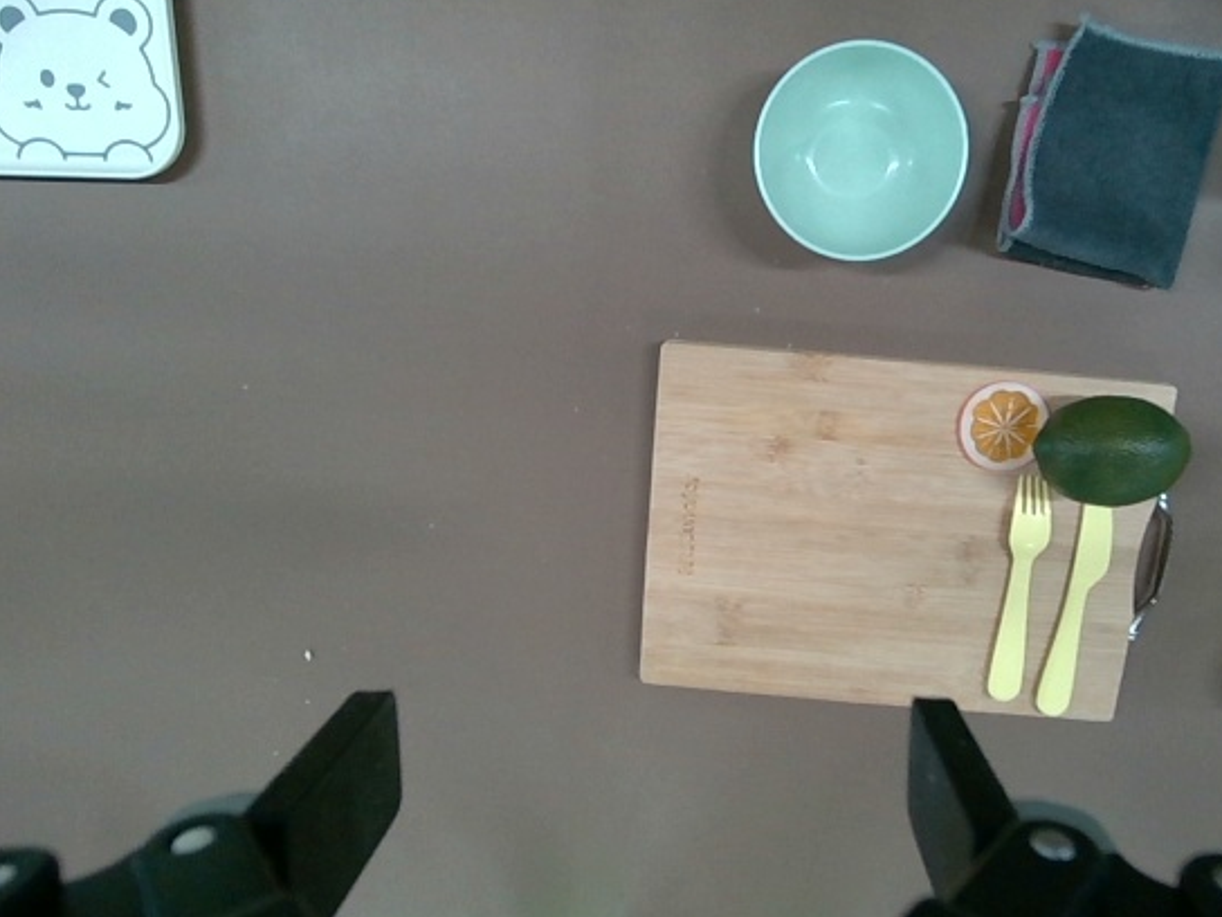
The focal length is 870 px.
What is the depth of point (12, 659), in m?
0.621
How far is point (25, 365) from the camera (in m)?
0.579
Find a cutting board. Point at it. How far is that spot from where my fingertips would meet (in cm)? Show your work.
Where the fingertips would meet: pixel (662, 718), depth ≈ 16.4 cm
Cutting board: pixel (897, 522), depth ≈ 56.7 cm
Forward = object depth - fingertip depth = 56.7 - 16.4 = 40.3 cm
Right of the fingertips ≈ 12.6 cm
Down from the fingertips ≈ 1.9 cm
Distance = sqrt(forward^2 + right^2 + down^2) = sqrt(40.3^2 + 12.6^2 + 1.9^2) = 42.3 cm
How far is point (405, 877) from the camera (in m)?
0.651
